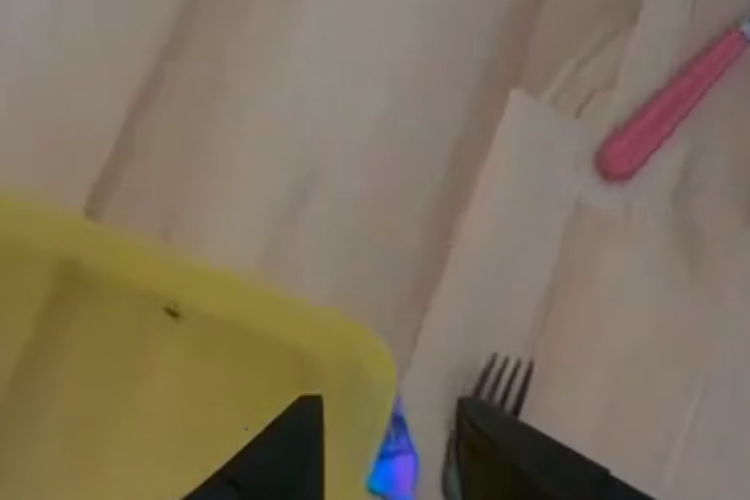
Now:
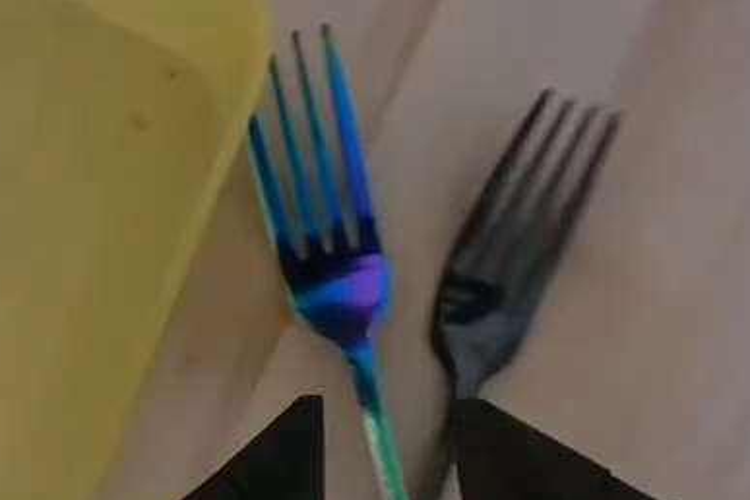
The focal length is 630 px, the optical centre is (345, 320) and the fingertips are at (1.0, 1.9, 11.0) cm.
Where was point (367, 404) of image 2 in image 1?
out of view
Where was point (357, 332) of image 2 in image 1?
[399, 491]
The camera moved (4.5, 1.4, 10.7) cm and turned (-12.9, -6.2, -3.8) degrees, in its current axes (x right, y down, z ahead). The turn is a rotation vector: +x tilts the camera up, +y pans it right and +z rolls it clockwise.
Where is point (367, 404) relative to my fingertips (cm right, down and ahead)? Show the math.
In image 1: out of view, so can't triangulate
Estimated depth ≈ 15.5 cm
Right of the camera = (x - centre x) * depth / focal length = (367 - 345) * 15.5 / 630 = 0.5 cm
Down from the camera = (y - centre y) * depth / focal length = (404 - 320) * 15.5 / 630 = 2.1 cm
Offset = (right, down, depth) - fingertips = (0.5, 2.1, 15.5) - (1.0, 1.9, 11.0) = (-0.5, 0.2, 4.5) cm
If I closed now, would that point be between the fingertips? no
